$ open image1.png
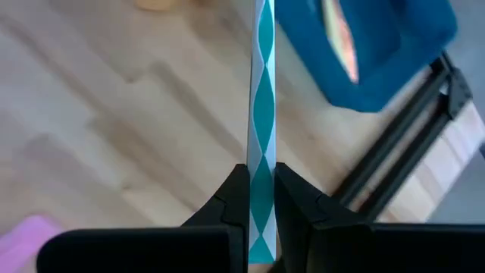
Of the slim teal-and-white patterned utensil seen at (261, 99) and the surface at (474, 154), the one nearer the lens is the slim teal-and-white patterned utensil seen at (261, 99).
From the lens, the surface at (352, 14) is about 0.340m away.
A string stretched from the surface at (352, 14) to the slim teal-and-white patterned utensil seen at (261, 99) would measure 0.320m.
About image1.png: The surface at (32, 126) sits 0.232m from the camera.
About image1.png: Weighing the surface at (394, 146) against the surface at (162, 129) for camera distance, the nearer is the surface at (162, 129).
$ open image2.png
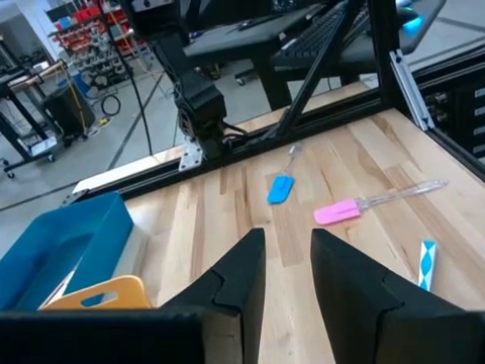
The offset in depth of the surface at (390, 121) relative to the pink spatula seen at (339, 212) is 0.134m.
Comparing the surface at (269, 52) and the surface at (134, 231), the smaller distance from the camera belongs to the surface at (134, 231).
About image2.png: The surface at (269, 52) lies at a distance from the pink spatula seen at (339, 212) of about 0.581m.
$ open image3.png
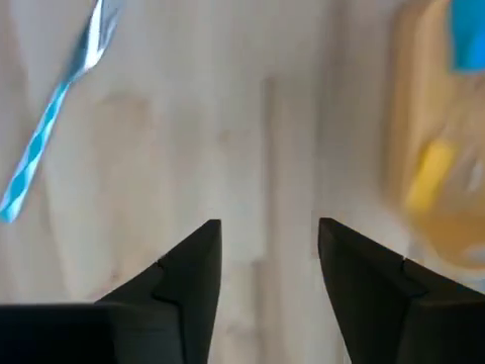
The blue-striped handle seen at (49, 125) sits 0.254m from the camera.
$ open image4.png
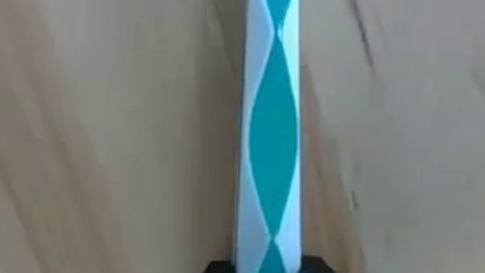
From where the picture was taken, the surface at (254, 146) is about 0.094m away.
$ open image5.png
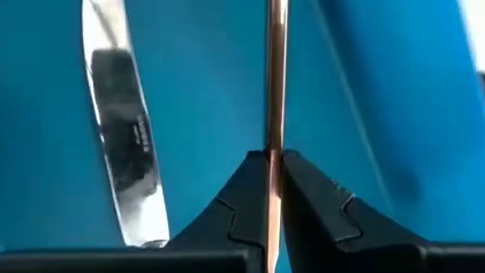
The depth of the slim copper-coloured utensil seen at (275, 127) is 0.099m.
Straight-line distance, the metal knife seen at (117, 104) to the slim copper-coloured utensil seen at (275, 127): 0.071m.
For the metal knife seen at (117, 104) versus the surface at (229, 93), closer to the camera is the metal knife seen at (117, 104).
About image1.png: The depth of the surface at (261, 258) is 0.097m.
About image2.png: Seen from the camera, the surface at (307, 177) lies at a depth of 0.536m.
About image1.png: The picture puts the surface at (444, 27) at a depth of 0.323m.
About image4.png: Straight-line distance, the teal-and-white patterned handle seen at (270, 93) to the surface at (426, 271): 0.040m.
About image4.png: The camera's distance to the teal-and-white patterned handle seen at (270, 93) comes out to 0.094m.
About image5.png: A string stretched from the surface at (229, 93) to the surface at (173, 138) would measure 0.031m.
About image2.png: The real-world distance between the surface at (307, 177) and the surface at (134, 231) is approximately 0.321m.
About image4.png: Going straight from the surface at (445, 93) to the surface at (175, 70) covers 0.044m.
